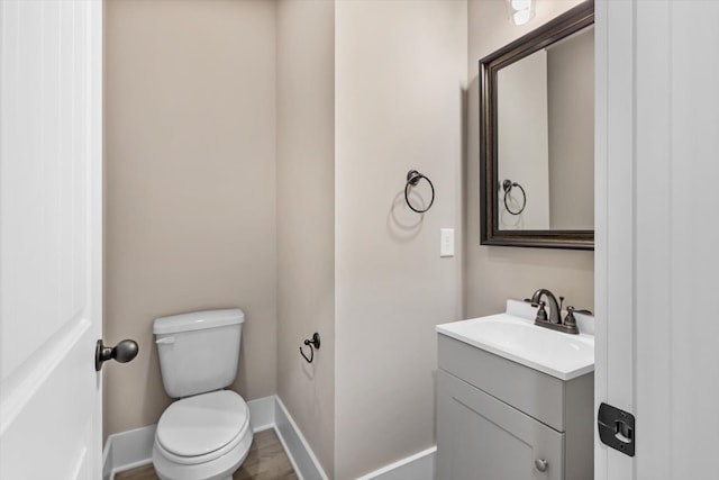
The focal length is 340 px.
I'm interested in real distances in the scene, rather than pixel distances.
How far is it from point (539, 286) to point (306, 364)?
44.6 inches

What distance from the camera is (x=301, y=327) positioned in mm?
1761

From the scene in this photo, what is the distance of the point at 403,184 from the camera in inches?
60.9

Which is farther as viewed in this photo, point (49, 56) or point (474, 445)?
point (474, 445)

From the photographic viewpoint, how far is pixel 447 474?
1309 millimetres

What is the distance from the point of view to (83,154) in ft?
2.12

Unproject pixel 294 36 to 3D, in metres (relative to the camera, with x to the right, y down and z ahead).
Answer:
(-0.34, -1.07, 1.80)

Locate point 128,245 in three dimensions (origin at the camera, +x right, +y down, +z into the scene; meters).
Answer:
(-1.21, 0.03, 1.78)

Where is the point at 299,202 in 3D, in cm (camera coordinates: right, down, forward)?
(-31, -19, 177)

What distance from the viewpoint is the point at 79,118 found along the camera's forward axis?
0.61m

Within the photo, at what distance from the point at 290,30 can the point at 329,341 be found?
1.65m

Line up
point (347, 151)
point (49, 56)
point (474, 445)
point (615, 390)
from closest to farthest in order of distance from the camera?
point (49, 56), point (615, 390), point (474, 445), point (347, 151)

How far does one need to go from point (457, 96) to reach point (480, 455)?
61.0 inches

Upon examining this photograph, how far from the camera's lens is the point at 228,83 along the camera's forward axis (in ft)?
6.58

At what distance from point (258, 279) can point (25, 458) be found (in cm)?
178

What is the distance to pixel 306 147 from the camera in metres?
1.67

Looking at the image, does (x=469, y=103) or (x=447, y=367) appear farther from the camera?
(x=469, y=103)

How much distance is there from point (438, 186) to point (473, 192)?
0.20m

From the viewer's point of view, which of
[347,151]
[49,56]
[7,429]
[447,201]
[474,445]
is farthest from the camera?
[447,201]

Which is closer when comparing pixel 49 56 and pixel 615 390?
pixel 49 56

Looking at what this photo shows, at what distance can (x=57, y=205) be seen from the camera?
49cm

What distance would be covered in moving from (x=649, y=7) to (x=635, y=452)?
2.28 feet

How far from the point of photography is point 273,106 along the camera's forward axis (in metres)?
2.13
